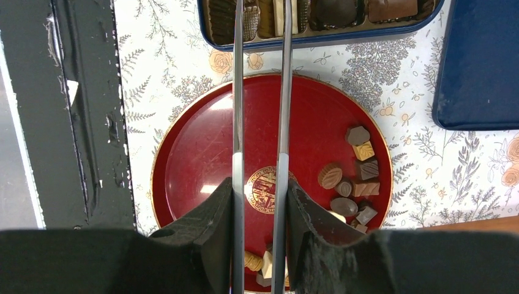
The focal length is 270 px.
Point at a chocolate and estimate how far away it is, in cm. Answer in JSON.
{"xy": [357, 136], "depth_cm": 31.9}
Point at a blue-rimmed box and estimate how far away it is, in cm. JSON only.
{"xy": [310, 39], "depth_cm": 22.0}
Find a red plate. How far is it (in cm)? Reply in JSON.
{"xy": [191, 165], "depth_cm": 33.8}
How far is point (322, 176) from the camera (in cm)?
33.9
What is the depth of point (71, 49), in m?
0.292
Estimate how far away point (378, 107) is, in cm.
32.9
